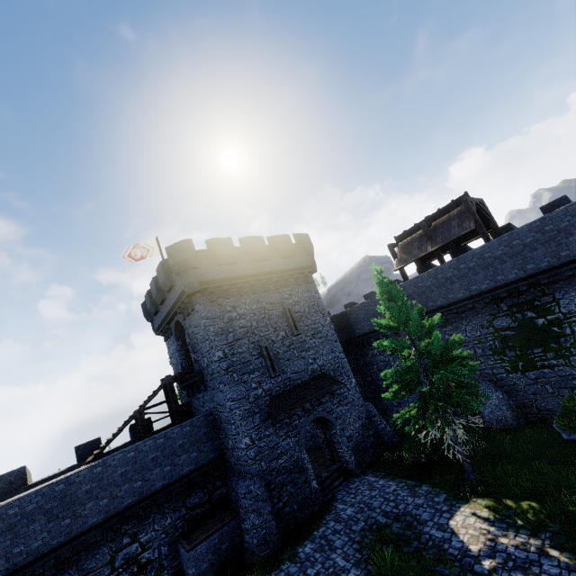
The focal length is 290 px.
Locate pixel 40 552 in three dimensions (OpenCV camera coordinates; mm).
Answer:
(-10682, 11422, 12453)

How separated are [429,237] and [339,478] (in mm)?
17114

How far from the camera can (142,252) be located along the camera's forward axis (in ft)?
75.6

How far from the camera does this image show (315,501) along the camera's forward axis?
16.2 metres

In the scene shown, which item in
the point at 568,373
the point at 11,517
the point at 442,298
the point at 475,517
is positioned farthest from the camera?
the point at 442,298

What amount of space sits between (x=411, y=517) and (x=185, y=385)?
1540 cm

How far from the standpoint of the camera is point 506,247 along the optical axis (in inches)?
645

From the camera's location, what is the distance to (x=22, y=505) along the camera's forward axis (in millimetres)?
12680

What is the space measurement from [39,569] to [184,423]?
771cm

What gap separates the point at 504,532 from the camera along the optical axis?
988 cm

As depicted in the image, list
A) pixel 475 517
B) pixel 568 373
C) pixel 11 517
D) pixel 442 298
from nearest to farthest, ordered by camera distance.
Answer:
pixel 475 517
pixel 11 517
pixel 568 373
pixel 442 298

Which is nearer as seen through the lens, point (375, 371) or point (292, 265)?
point (292, 265)

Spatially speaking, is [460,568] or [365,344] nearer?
[460,568]

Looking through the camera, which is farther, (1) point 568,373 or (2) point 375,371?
(2) point 375,371

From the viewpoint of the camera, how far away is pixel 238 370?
1708 centimetres

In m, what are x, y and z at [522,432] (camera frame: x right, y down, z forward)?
(12.95, 7.98, 15.91)

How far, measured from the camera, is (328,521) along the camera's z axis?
46.8ft

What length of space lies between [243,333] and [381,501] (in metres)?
11.4

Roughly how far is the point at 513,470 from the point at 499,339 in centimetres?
749

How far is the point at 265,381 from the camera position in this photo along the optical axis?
17.8 m

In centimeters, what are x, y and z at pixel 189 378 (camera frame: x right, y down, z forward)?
(-667, 612, 1950)

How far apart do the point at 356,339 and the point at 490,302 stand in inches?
436

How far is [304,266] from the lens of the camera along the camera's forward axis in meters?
22.7
